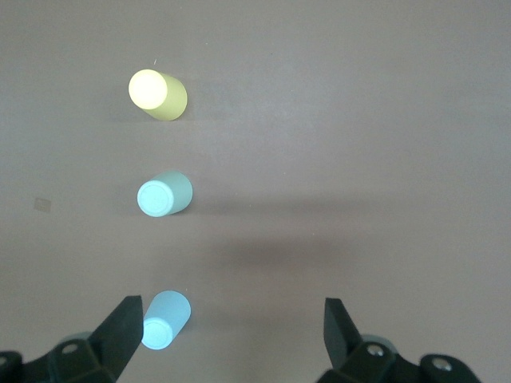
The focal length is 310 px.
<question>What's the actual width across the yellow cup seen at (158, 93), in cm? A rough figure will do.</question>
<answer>6 centimeters</answer>
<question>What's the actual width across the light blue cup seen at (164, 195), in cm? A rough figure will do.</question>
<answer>7 centimeters</answer>
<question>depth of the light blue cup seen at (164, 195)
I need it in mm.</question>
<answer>461 millimeters</answer>
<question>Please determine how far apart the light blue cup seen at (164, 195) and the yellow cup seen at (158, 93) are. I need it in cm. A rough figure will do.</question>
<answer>15 centimeters</answer>
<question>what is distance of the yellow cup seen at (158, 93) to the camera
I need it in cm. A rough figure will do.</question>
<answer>44 centimeters</answer>
